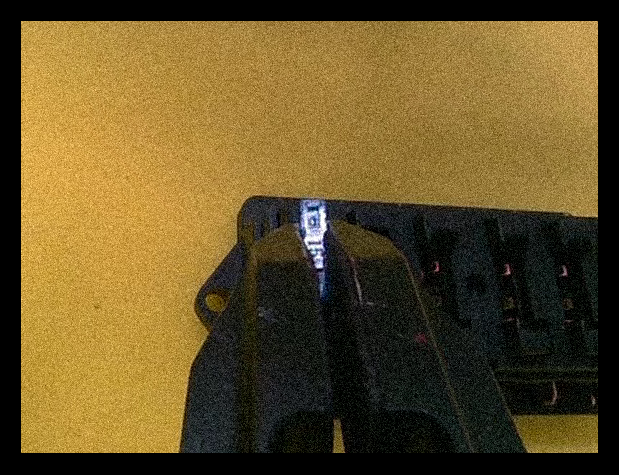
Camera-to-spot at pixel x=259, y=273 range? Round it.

Depth: 7 cm.

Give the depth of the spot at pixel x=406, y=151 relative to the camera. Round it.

The spot at pixel x=406, y=151 sits about 16 cm away.

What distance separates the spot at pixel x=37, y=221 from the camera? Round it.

The spot at pixel x=37, y=221 sits about 12 cm away.

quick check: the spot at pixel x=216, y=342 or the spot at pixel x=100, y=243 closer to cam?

The nearer one is the spot at pixel x=216, y=342.

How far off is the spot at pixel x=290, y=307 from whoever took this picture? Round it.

It's 7 cm away.

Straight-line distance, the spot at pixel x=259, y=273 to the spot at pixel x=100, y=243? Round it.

Somewhere around 7 cm.

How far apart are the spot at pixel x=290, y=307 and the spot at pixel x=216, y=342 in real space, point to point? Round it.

Estimated: 1 cm.

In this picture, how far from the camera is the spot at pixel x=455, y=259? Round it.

About 12 cm from the camera.

